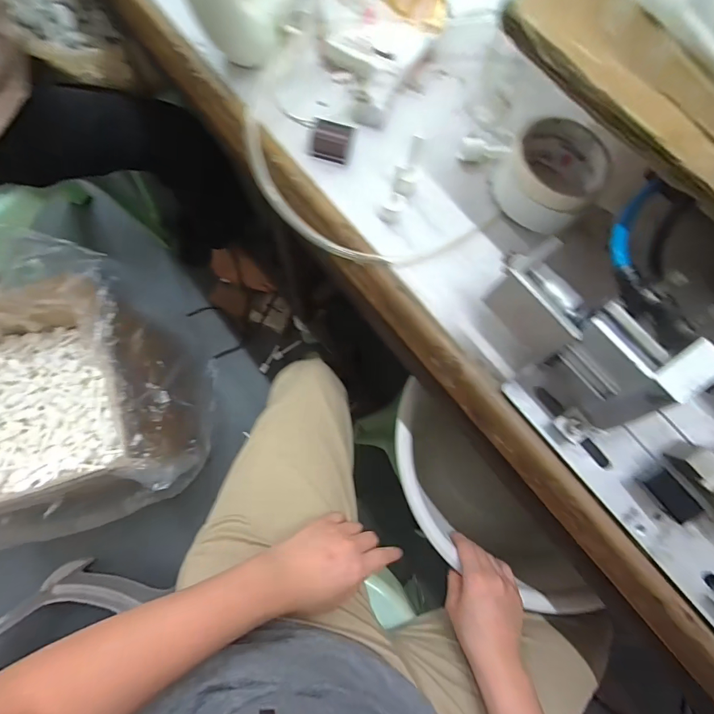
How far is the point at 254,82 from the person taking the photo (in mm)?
391

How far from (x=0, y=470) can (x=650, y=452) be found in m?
0.939

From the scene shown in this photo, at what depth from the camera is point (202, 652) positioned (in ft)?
0.922

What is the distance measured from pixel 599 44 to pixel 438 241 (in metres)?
0.166

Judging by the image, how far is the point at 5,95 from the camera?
1.832ft

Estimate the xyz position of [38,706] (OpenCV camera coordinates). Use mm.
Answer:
(-181, 199, 224)

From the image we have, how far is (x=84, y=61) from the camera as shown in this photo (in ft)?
2.117

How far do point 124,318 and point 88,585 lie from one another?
0.622 m

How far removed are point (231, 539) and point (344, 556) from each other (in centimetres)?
12.8

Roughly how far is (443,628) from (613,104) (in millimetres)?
524

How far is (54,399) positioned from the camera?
0.716 meters

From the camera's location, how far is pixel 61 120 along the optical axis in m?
0.605

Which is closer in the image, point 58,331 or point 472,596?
point 472,596

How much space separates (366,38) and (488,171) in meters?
0.169

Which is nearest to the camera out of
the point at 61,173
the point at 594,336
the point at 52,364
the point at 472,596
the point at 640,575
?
the point at 594,336

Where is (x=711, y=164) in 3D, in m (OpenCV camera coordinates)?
(0.198, -0.107, 0.219)

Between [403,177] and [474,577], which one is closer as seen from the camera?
[403,177]

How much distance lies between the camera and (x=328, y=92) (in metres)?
0.403

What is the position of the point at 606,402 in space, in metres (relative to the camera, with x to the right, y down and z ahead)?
(0.167, 0.030, 0.263)

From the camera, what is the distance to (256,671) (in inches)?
11.86

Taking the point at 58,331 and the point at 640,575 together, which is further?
the point at 58,331

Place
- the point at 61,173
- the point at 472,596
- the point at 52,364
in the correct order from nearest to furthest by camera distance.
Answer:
the point at 472,596, the point at 61,173, the point at 52,364

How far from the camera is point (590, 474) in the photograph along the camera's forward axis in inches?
11.77
